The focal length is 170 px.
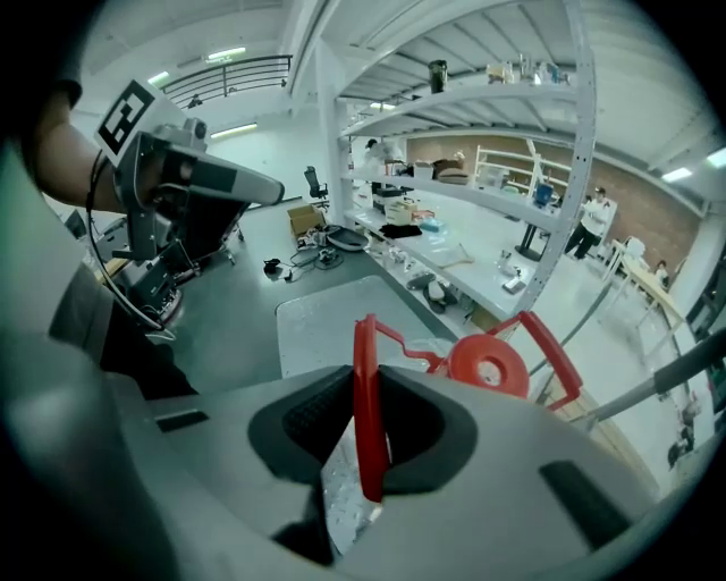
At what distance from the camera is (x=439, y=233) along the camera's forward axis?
1.261 m

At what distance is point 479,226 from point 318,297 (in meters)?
3.588

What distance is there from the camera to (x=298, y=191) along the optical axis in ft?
16.027

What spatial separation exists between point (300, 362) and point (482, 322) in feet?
3.683

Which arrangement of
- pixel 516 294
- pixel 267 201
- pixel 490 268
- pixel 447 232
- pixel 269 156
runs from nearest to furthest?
pixel 267 201 < pixel 516 294 < pixel 490 268 < pixel 447 232 < pixel 269 156

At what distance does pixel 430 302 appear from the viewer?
1241 mm

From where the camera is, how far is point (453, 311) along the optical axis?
3.858 ft

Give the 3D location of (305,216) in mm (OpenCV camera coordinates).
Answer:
(-730, -856, 1974)

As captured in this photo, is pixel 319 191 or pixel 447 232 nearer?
pixel 447 232

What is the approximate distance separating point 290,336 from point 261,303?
67.1 centimetres

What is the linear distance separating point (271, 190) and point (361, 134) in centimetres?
184.9

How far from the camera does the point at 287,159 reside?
13.713ft

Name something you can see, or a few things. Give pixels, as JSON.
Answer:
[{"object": "cap", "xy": [487, 367]}, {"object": "red handle", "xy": [366, 407]}]

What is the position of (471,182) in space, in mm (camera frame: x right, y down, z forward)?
(538, -519, 703)

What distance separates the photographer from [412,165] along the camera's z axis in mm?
914

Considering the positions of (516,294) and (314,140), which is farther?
(314,140)

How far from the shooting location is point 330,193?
1.894 metres

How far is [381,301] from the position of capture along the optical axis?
0.895 m
